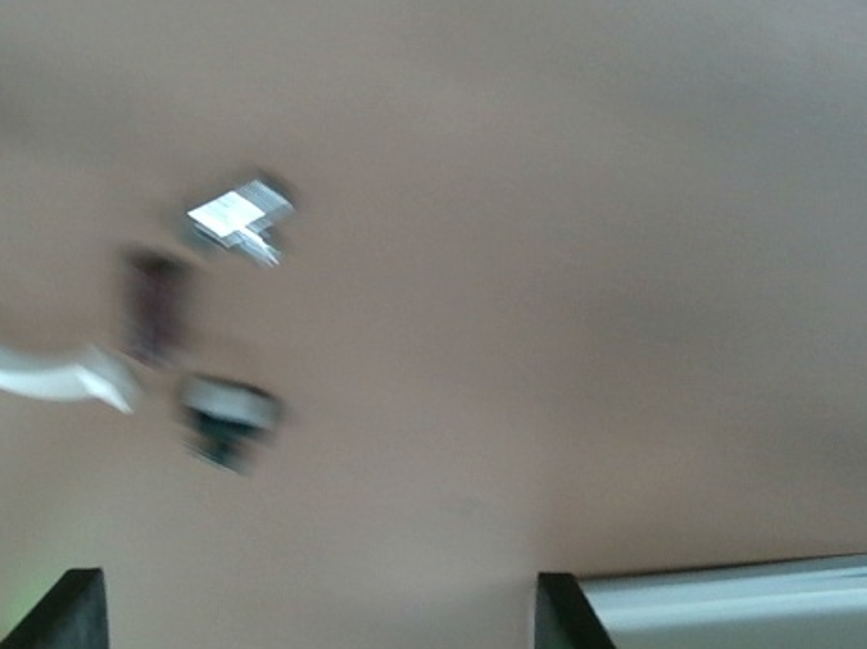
To grasp the brown block located at (155, 302), the jaws have to slide left.
For the fingertips to be even with the brown block located at (155, 302), the arm must advance 25.8 cm.
In the wrist camera image, the vertical offset of the brown block located at (155, 302) from the gripper's pointing line is 5.9 cm up.
